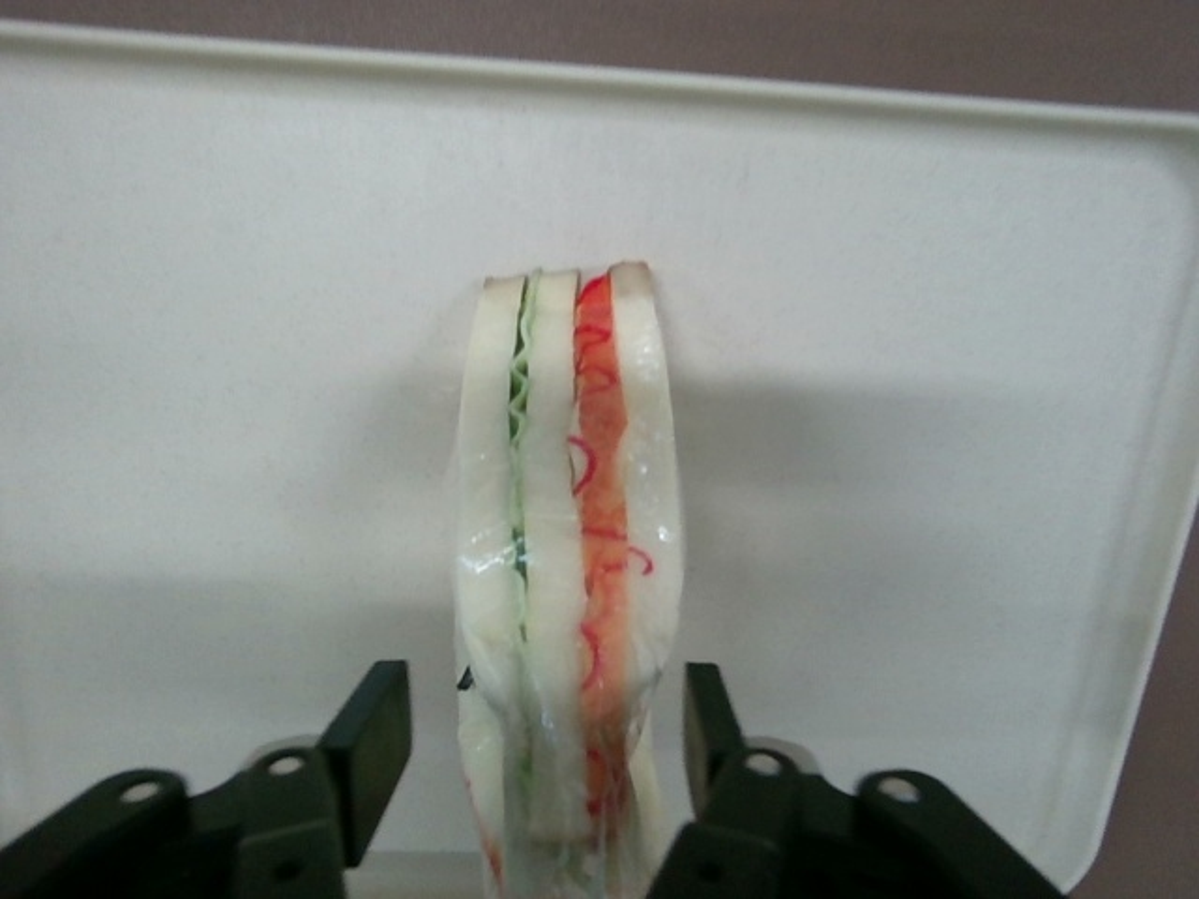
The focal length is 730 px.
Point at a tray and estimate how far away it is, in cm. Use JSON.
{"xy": [225, 281], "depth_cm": 19.8}
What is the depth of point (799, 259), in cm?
20.5
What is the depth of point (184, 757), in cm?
23.5
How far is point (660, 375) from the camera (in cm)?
16.4
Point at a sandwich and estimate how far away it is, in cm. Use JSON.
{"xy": [570, 562], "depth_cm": 14.5}
